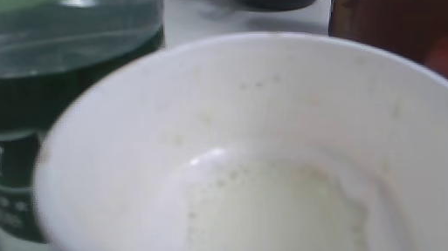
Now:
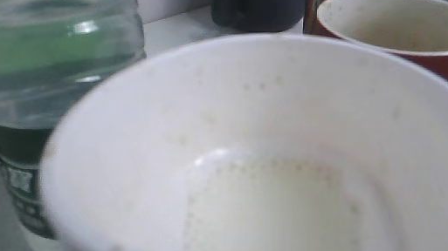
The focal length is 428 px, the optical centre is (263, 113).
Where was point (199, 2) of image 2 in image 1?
out of view
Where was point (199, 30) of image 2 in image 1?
[209, 8]
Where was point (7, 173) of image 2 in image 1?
out of view
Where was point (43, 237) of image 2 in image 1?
[22, 239]
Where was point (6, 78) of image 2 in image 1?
out of view
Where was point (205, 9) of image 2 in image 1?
out of view
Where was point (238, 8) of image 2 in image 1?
out of view
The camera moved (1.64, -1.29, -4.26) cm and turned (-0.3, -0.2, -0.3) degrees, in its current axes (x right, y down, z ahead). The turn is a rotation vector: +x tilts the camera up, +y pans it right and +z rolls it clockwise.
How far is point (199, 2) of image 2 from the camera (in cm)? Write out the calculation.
Same point in image 1: out of view, so can't triangulate
Depth: about 44.6 cm
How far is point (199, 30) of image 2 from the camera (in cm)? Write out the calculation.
Same point in image 1: (209, 8)
Lens distortion: small
With the camera's turn undone = (209, 8) rotated by (0.3, 0.2, 0.3) degrees = (211, 5)
Shift in y = 5 - 30 = -25 px
Pixels from centre = 5 - 113 = -108 px
Depth = (focal length * move down - pixels from centre * move ahead) / shift = (428 * (-1.29) - (-108) * (-4.26)) / (-25) = (-552.12 - 460.08) / (-25) = -1012.2 / (-25) = 40.5 cm
